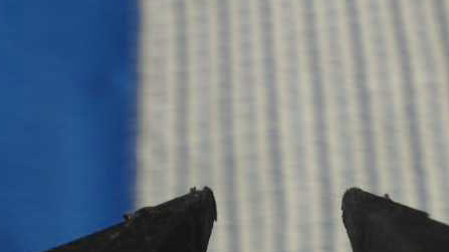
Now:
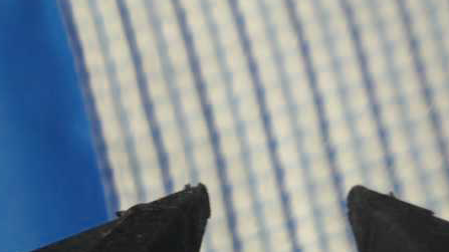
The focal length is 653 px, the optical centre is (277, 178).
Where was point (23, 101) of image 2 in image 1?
[127, 173]
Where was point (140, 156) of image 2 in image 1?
[214, 238]
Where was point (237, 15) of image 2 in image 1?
[323, 133]
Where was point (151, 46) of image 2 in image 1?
[244, 147]
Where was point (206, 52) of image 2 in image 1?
[290, 160]
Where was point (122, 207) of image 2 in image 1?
out of view
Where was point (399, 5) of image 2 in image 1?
out of view
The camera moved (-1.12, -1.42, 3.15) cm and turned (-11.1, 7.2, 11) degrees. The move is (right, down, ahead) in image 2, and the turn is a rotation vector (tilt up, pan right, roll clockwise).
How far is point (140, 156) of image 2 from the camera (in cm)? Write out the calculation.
Same point in image 1: (214, 238)
Lens distortion: small
Corrected for the turn = (214, 238) rotated by (11.1, -7.2, -11) degrees = (131, 131)
Parallax in y = 131 − 156 = -25 px
Pixels from centre = 131 − 178 = -47 px
Depth = (focal length × move down − pixels from centre × move ahead) ÷ parallax = (653 × (-1.42) − (-47) × 3.15) ÷ (-25) = (-927.26 − (-148.05)) ÷ (-25) = -779.21 ÷ (-25) = 31.2 cm
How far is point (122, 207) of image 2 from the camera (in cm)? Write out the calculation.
Same point in image 1: out of view, so can't triangulate
Depth ≈ 30.7 cm
